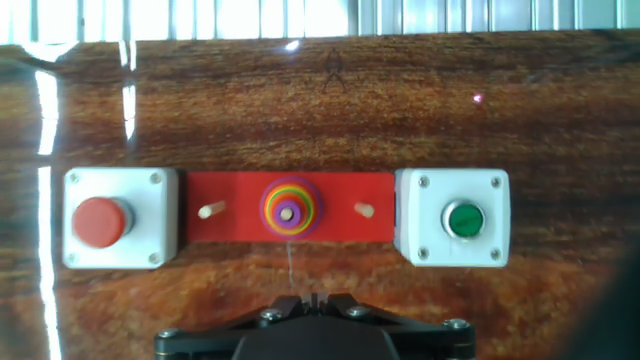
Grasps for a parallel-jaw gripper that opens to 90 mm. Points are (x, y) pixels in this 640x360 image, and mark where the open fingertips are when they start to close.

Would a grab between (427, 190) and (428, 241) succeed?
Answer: No

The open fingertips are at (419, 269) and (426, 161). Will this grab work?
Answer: Yes

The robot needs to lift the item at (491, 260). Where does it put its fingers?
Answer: [[441, 159], [470, 272]]

